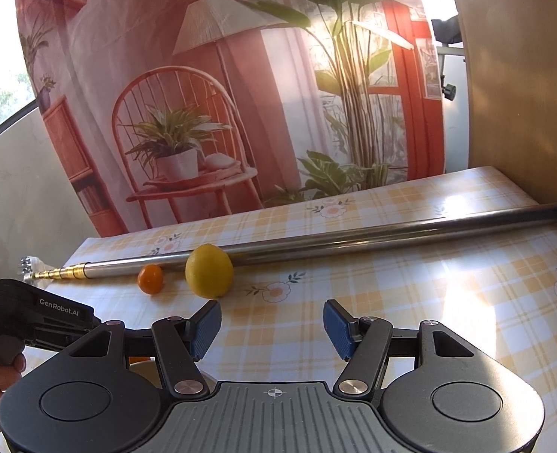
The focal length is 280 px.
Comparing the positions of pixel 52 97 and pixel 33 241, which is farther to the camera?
pixel 33 241

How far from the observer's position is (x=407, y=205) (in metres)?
0.370

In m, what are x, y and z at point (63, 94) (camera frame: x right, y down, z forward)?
(-0.698, -0.447, 0.635)

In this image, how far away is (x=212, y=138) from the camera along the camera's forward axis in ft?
2.283

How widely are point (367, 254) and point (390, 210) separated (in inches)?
3.97

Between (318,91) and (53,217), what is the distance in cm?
124.7

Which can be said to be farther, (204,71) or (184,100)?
(184,100)

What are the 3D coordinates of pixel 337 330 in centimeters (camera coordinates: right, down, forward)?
(2.5, 4.3, 11.0)

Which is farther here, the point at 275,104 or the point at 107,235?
the point at 107,235

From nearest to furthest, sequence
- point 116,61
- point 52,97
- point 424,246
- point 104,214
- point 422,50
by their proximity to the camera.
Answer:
point 424,246 < point 422,50 < point 116,61 < point 52,97 < point 104,214

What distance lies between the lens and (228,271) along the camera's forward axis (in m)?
0.297

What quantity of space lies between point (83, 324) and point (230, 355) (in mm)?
136

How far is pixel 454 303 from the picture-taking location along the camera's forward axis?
217mm

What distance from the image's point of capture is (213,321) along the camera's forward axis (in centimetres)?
12.0

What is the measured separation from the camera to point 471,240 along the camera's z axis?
0.887ft

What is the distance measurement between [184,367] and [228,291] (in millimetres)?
260

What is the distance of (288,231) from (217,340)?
0.606ft

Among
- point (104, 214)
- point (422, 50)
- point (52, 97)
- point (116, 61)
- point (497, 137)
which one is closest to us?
point (497, 137)

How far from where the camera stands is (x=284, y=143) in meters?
0.681

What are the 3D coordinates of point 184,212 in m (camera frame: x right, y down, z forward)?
(-0.295, -0.045, 0.848)

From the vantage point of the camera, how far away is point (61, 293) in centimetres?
40.0

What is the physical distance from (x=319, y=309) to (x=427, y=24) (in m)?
0.630

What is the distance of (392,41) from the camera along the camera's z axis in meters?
0.479
